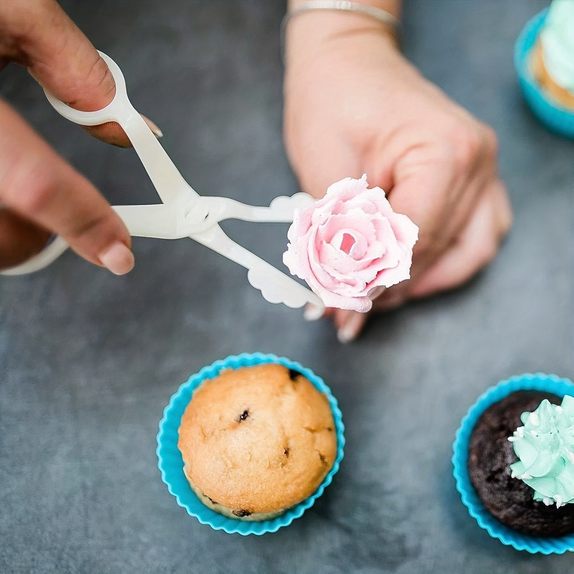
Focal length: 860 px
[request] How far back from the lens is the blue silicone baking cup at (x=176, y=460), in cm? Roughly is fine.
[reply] Depth: 34 cm.
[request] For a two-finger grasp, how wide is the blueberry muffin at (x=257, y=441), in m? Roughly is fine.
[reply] Somewhere near 0.06 m.
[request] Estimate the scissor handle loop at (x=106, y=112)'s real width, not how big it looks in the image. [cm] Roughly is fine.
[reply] Close to 2 cm.
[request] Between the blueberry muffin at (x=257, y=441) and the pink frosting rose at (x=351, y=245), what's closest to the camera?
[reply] The pink frosting rose, I think.
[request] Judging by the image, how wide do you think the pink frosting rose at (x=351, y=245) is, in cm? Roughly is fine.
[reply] 4 cm wide.
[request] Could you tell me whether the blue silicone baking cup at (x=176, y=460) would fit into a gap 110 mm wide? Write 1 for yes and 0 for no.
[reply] 1
